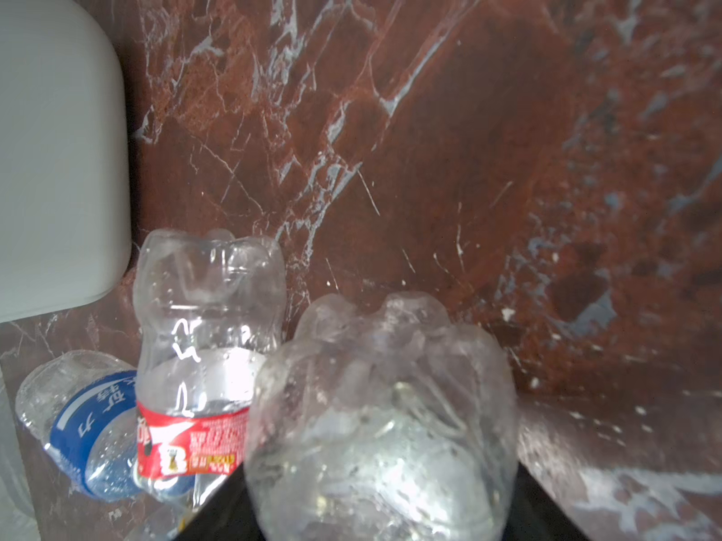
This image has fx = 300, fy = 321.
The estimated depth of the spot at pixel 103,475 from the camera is 176 mm.
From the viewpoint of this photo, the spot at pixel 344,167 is 142 mm away.
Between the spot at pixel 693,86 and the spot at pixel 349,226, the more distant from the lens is the spot at pixel 349,226.
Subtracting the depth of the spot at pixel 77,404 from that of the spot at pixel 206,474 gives -58 mm.
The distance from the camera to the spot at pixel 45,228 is 192 mm.
